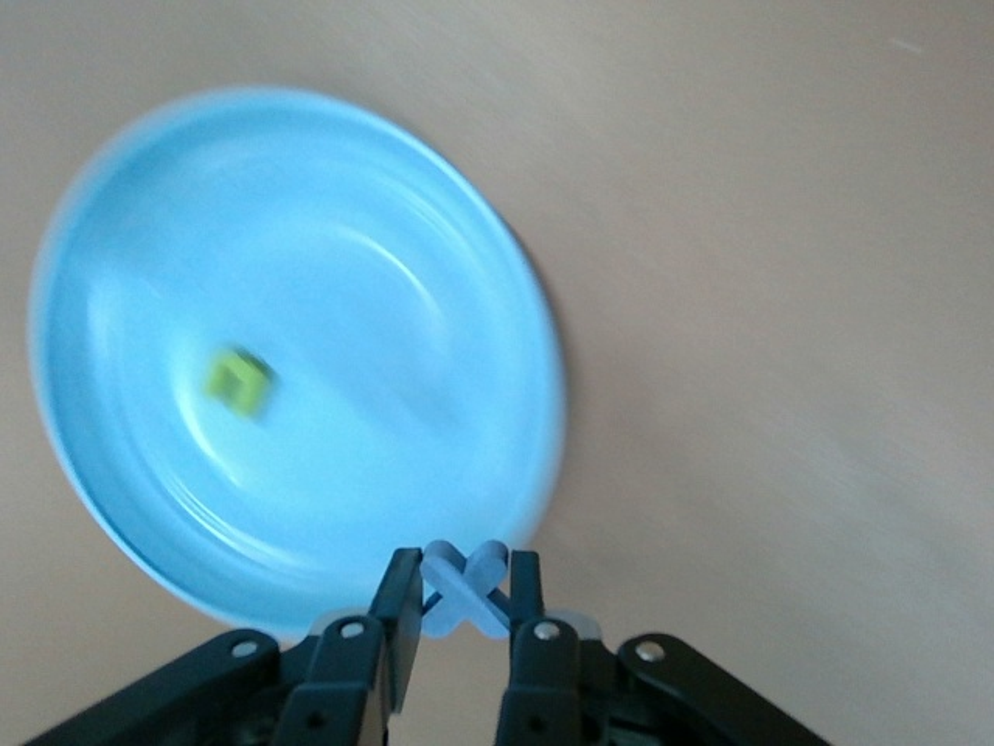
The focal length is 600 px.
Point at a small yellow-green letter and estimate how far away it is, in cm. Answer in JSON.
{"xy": [241, 383], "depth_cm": 23.3}
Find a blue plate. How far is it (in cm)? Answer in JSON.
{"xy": [389, 202], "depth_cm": 20.9}
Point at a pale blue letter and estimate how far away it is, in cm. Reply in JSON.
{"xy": [463, 588], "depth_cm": 14.6}
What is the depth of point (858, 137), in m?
0.193
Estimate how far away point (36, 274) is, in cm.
24.7
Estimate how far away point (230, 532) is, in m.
0.248
